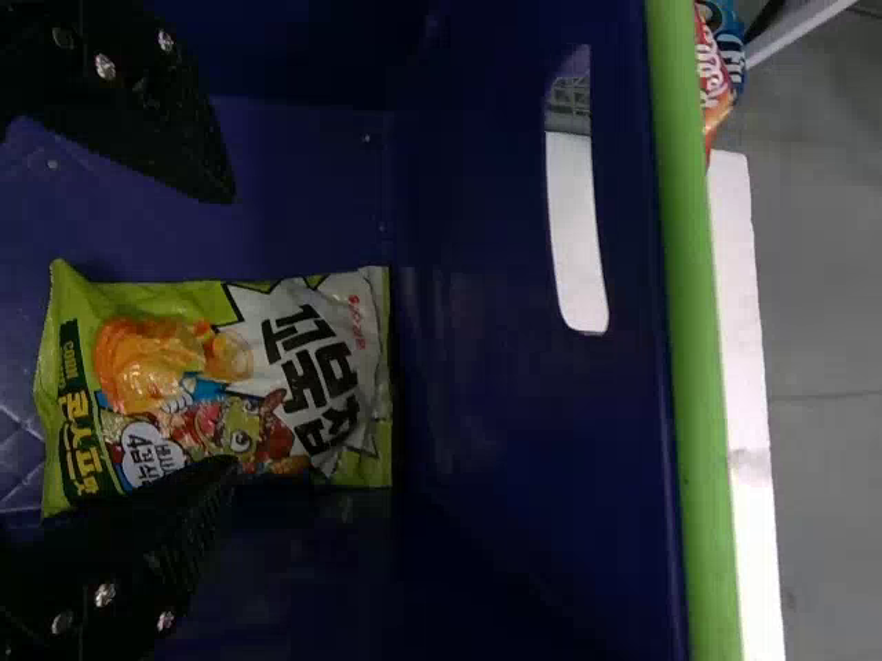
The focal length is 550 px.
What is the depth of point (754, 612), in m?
0.541
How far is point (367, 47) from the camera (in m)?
0.378
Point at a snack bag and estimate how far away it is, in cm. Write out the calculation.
Location: (228, 387)
Edge pixels: (35, 388), (387, 383)
Apparent size = √((387 - 35)² + (388 - 383)²) = 352 px
Physical size ≈ 23.3 cm
Depth = focal length × physical size / apparent size = 550 × 23.3 / 352 = 36.4 cm
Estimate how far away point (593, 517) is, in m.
0.202
